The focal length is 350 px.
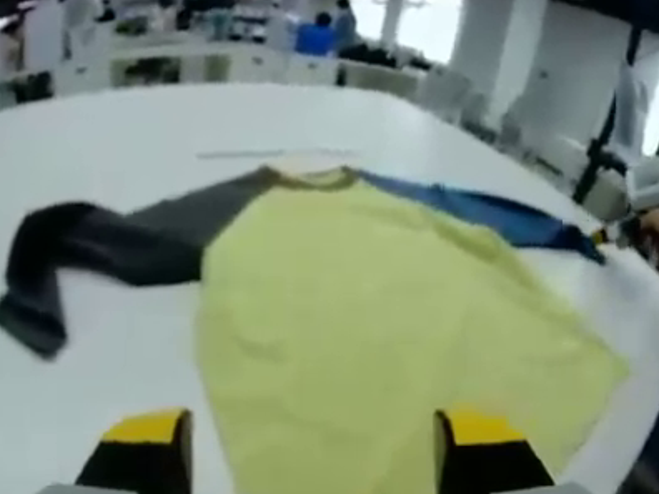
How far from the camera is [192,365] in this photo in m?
0.201

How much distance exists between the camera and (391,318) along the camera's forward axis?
265mm

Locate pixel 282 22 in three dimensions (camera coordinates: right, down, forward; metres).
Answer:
(-0.359, -1.843, 2.458)

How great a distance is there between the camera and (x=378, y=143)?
0.650 meters

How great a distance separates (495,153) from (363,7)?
6.141 metres

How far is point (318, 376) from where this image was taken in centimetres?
21.0

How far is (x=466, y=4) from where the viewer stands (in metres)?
3.661

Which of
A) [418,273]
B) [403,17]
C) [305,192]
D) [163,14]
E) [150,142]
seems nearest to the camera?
[418,273]

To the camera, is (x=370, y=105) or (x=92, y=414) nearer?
(x=92, y=414)

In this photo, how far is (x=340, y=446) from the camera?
6.83 inches

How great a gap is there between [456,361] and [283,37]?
2.917 metres

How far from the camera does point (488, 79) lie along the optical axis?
364.8 centimetres

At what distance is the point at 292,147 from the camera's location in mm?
545

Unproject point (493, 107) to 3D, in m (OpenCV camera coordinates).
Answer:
(1.982, -1.693, 3.708)

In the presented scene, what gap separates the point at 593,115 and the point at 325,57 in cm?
344.4

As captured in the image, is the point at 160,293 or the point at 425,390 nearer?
the point at 425,390

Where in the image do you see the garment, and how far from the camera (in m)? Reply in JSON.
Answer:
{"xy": [378, 340], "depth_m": 0.244}

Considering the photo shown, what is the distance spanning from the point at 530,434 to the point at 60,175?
579 mm
